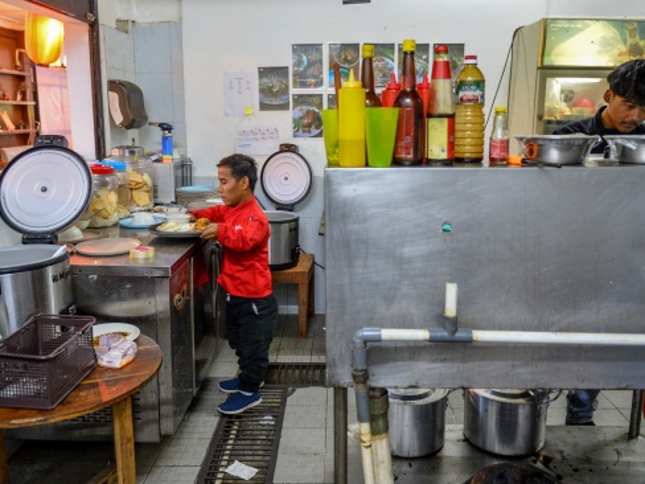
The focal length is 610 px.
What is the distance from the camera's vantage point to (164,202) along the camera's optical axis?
4476 mm

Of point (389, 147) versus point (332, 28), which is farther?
point (332, 28)

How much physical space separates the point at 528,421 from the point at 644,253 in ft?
2.83

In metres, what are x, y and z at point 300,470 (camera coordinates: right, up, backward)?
(-0.10, -1.09, -2.91)

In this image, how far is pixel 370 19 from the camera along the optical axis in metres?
4.69

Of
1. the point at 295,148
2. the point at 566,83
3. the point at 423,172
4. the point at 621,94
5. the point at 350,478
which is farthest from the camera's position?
the point at 295,148

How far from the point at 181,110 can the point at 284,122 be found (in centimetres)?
87

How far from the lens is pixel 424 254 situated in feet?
5.35

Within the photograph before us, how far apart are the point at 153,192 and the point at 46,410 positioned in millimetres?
2735

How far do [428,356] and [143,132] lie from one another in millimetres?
3909

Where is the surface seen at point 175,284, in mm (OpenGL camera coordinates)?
(-721, -210, -2977)

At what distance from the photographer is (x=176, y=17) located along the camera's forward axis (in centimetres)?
486

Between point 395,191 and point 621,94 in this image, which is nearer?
point 395,191

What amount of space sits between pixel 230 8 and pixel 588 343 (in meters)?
4.10

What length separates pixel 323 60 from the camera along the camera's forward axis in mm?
4777

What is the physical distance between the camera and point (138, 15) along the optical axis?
4.85m

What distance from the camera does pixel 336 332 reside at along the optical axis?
1.67m

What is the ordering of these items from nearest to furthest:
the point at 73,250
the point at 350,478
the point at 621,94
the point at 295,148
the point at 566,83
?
1. the point at 350,478
2. the point at 621,94
3. the point at 73,250
4. the point at 566,83
5. the point at 295,148

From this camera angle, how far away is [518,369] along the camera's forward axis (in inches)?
65.6

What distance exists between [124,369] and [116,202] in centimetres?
183

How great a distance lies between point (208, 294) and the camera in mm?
3795

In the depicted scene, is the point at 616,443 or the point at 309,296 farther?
the point at 309,296

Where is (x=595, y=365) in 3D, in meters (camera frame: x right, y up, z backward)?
(0.75, -0.34, -1.66)
